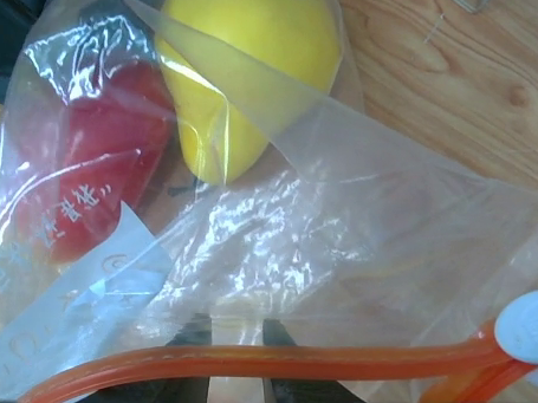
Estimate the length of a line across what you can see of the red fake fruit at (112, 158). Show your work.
Physical span ~ 7.0 cm
Edges: (22, 185), (165, 143)
Span in the image = sqrt((165 - 22)**2 + (185 - 143)**2) = 149 px
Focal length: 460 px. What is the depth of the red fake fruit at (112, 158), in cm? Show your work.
Depth = focal length * physical span / span in the image = 460 * 7.0 / 149 = 21.6 cm
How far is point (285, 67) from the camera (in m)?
0.185
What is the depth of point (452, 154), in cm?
20.2
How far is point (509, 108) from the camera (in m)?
0.194
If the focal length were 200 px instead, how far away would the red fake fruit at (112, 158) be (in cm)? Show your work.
Depth = focal length * physical span / span in the image = 200 * 7.0 / 149 = 9.4 cm
